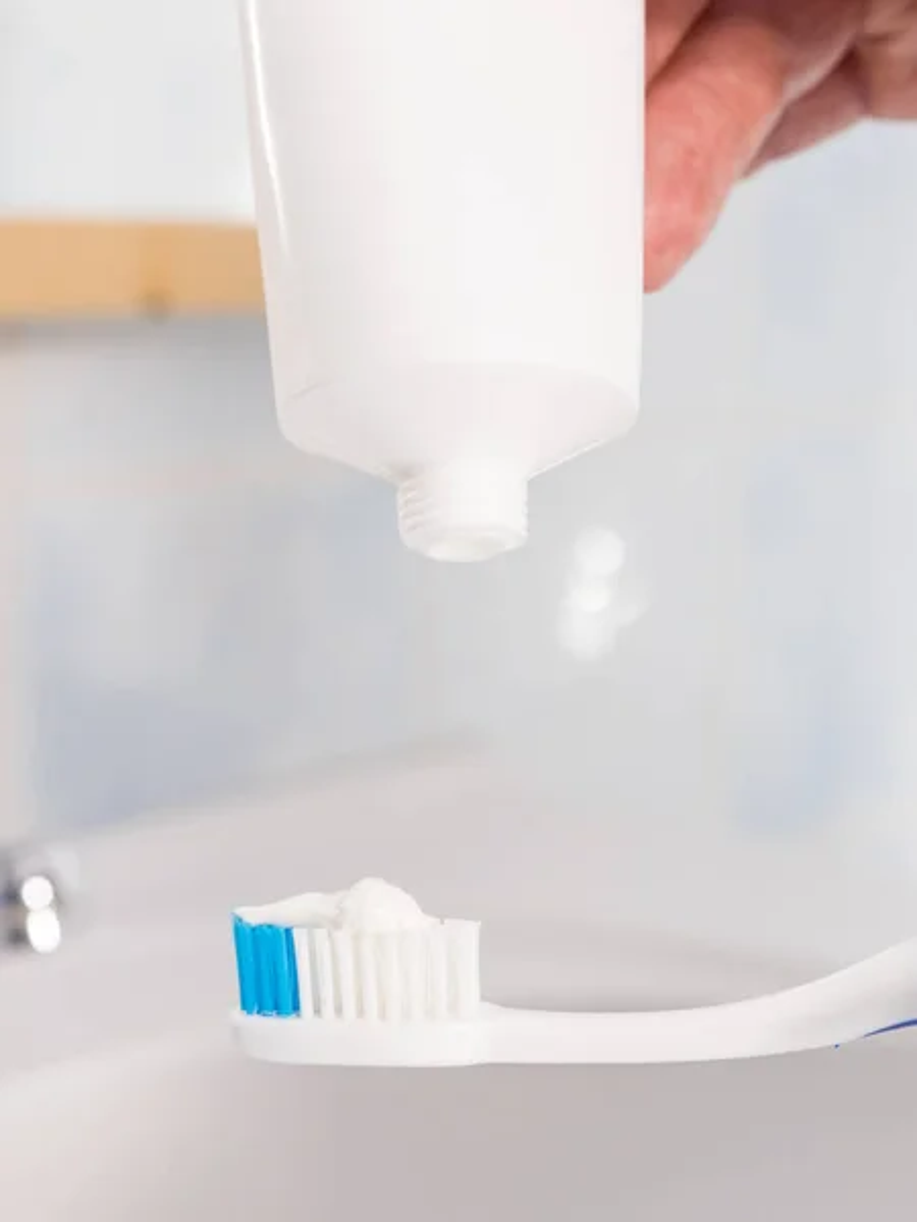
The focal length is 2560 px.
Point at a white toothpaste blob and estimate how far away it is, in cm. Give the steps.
Location: (347, 911)
Endpoints: (239, 913), (433, 917)
Span in the image = √((433 - 239)² + (917 - 913)²) = 194 px
Actual span ≈ 2.1 cm
Distance from the camera = focal length · actual span / span in the image = 2560 · 2.1 / 194 = 27.7 cm
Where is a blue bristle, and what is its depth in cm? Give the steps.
Location: (245, 966)
Endpoints: (239, 917), (251, 1013)
Span in the image = √((251 - 239)² + (1013 - 917)²) = 97 px
Actual span ≈ 1.1 cm
Distance from the camera = focal length · actual span / span in the image = 2560 · 1.1 / 97 = 29.0 cm
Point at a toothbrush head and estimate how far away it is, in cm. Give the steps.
Location: (353, 984)
Endpoints: (239, 978), (479, 992)
Span in the image = √((479 - 239)² + (992 - 978)²) = 240 px
Actual span ≈ 2.6 cm
Distance from the camera = focal length · actual span / span in the image = 2560 · 2.6 / 240 = 27.7 cm
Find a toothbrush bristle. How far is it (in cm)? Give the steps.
Location: (365, 974)
Endpoints: (239, 972), (477, 974)
Span in the image = √((477 - 239)² + (974 - 972)²) = 238 px
Actual span ≈ 2.6 cm
Distance from the camera = focal length · actual span / span in the image = 2560 · 2.6 / 238 = 28.0 cm
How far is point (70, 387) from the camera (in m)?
0.395
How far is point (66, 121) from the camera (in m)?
0.390
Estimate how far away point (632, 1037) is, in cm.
27.7
